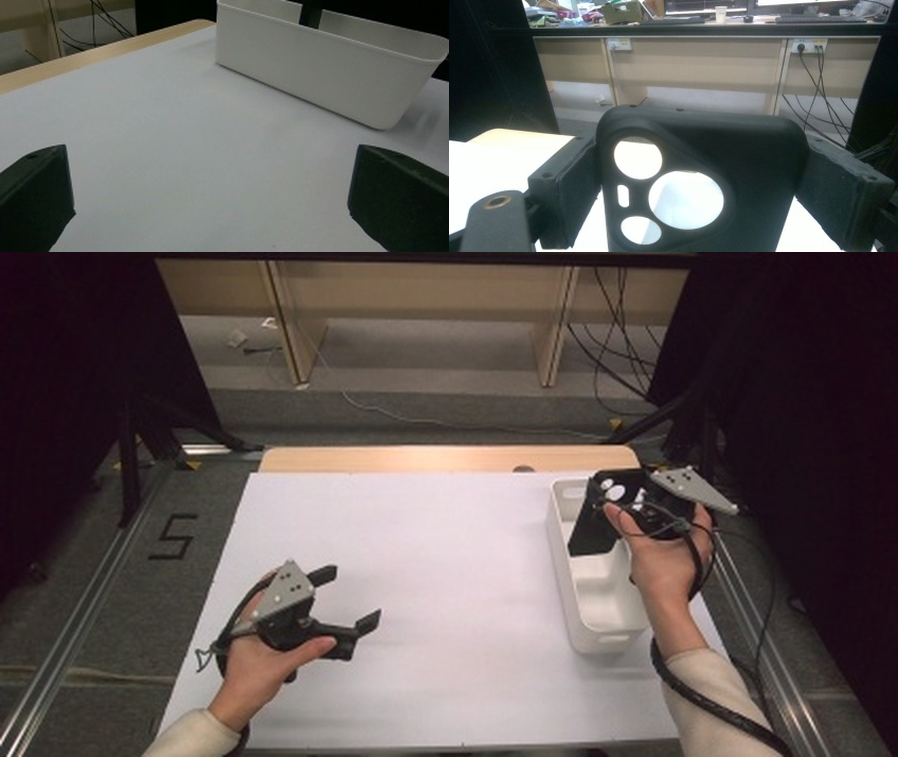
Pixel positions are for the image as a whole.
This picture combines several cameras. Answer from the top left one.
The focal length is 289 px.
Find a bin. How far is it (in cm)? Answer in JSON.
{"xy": [319, 61], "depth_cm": 34.6}
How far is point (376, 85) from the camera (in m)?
0.316
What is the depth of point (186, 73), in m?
0.438
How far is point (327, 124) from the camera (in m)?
0.356
